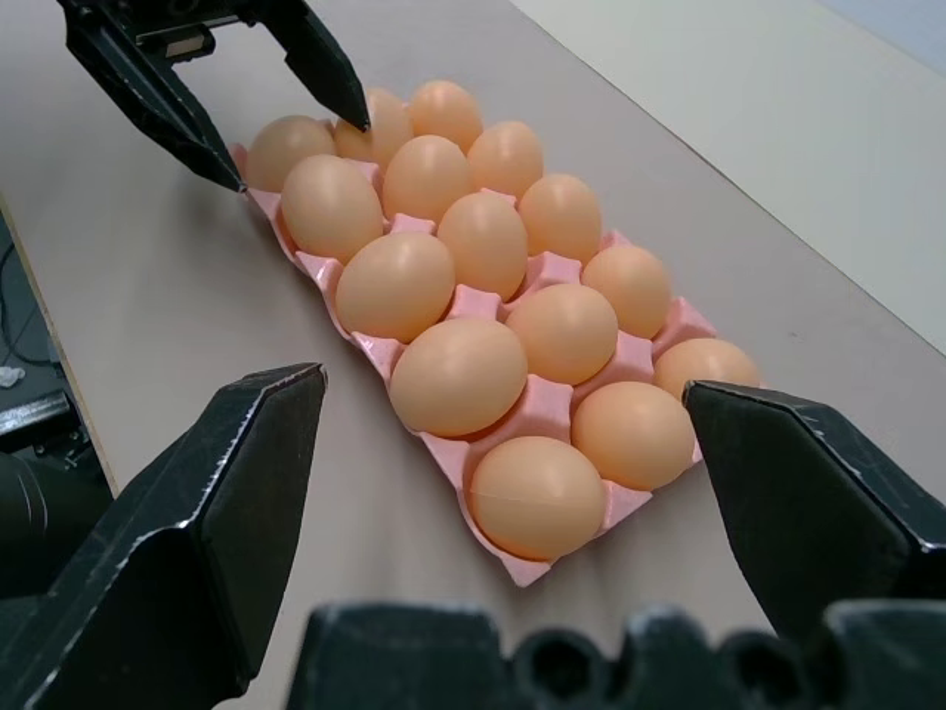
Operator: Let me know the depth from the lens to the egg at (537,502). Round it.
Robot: Roughly 18 centimeters.
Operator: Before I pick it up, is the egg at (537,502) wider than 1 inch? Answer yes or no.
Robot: Yes.
